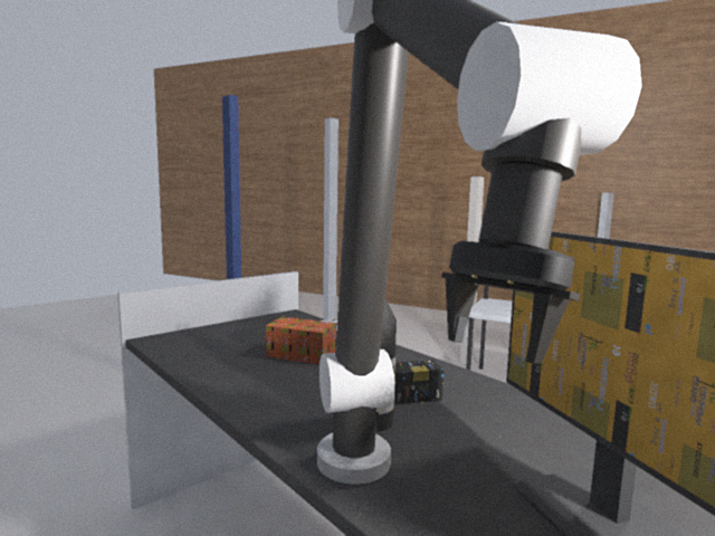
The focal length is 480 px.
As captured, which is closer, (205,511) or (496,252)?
(496,252)

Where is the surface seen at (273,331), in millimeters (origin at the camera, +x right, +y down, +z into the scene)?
(-251, 189, 1425)

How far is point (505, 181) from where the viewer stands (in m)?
0.41

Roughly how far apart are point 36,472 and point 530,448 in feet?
6.22

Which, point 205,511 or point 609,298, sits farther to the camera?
point 205,511

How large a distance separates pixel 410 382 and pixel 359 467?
13.72 inches

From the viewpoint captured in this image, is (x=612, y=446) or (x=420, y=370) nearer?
(x=612, y=446)

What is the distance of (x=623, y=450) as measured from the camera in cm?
70.8

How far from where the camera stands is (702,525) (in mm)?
752

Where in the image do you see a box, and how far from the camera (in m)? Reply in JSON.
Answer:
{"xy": [299, 340], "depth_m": 1.400}

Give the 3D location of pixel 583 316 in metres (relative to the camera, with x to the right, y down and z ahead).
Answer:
(0.362, 0.078, 0.773)

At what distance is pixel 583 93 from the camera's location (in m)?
0.38

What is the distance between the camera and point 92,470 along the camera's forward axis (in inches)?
74.46

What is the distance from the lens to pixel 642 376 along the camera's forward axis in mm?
673

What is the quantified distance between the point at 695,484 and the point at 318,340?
94.2 centimetres

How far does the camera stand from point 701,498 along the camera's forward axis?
0.60 meters

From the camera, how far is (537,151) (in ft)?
1.27

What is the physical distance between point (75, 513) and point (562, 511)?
1.64 metres
